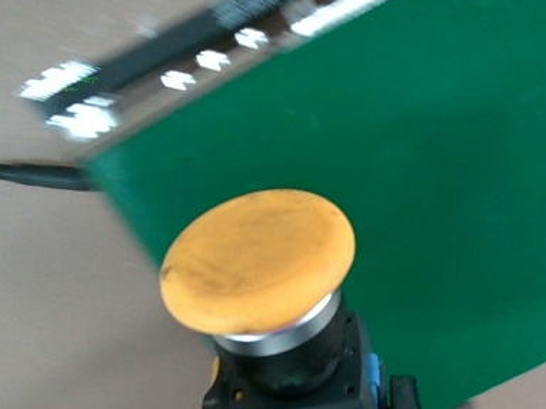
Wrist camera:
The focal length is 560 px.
[request] is the yellow-orange button at (265, 255) thinner than 6.5 cm across
True or false?
[reply] true
[request] So how far away from us is the yellow-orange button at (265, 255) in this picture in centimeters?
[reply] 10.4
